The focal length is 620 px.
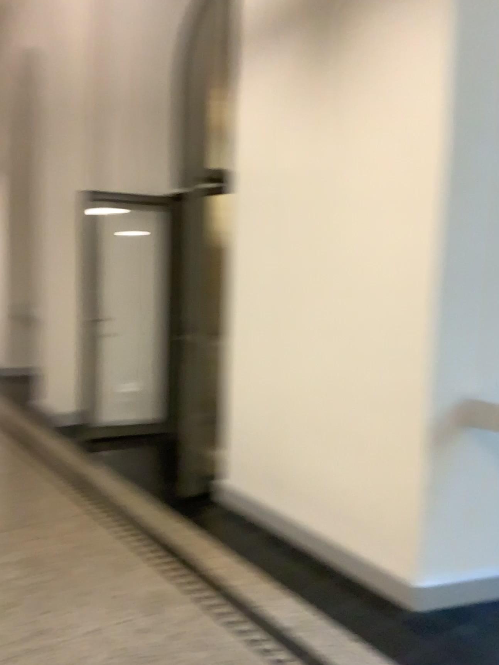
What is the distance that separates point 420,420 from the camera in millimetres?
2714

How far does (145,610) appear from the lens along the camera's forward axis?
265 cm

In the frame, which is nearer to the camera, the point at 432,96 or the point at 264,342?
the point at 432,96

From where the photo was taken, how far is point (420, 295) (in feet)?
8.79

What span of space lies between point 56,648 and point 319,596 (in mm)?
1142

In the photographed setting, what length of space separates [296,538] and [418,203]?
186 centimetres

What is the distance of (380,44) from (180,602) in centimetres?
266

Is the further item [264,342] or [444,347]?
[264,342]

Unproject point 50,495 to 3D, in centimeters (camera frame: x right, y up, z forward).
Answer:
(-127, -104, 397)

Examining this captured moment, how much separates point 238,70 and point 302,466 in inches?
93.4

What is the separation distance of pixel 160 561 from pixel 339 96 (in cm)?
248

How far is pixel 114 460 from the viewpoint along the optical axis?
15.4 ft

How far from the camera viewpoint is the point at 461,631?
2554mm

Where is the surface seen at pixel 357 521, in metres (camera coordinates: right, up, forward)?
(0.53, -0.92, 3.01)

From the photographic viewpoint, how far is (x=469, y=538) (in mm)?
2838

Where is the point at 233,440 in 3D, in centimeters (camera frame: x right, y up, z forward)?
(-10, -68, 387)

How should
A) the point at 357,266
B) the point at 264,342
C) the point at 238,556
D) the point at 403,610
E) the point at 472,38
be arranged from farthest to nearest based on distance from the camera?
the point at 264,342
the point at 238,556
the point at 357,266
the point at 403,610
the point at 472,38

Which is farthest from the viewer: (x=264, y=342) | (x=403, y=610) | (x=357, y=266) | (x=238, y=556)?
(x=264, y=342)

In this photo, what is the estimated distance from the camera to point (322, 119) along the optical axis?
3.14m

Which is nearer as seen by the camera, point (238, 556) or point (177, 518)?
point (238, 556)

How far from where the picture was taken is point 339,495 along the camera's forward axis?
3.11 meters

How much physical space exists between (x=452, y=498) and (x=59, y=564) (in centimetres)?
192

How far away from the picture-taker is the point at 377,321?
9.44ft
